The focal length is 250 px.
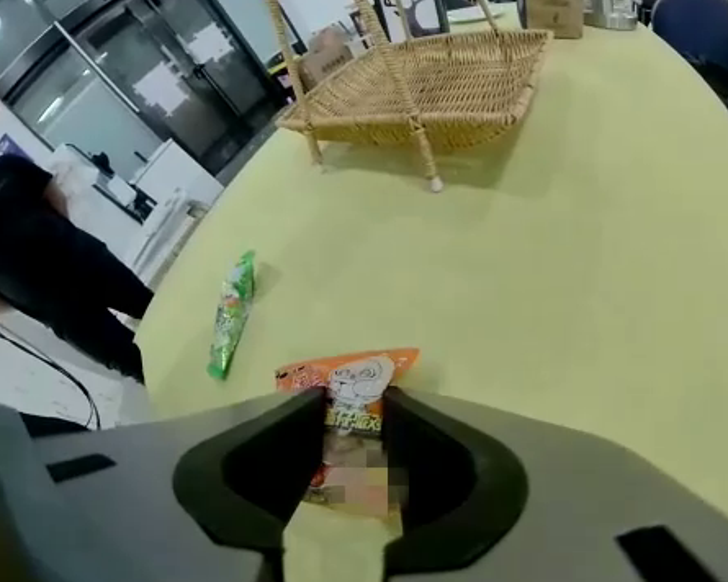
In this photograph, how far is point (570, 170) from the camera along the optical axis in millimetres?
166

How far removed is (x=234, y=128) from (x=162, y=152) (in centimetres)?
119.2

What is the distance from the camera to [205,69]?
1.995 meters

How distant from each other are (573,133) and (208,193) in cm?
299.2

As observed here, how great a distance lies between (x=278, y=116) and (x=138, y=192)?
2.227 meters

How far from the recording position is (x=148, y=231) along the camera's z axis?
1.467 metres

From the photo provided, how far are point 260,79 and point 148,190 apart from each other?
7.263ft

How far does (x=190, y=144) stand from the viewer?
2325 millimetres

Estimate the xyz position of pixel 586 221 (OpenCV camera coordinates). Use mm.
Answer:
(173, -50, 150)

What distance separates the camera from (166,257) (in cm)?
147.1

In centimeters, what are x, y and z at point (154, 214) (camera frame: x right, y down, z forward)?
(-170.9, -58.7, 159.1)

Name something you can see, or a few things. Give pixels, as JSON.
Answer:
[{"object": "wicker basket", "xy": [419, 84]}, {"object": "orange snack packet", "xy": [357, 378]}, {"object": "green packet", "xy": [233, 313]}]

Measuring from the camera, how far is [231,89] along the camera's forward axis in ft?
7.733

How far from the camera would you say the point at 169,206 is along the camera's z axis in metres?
1.463

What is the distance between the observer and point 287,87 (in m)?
2.832
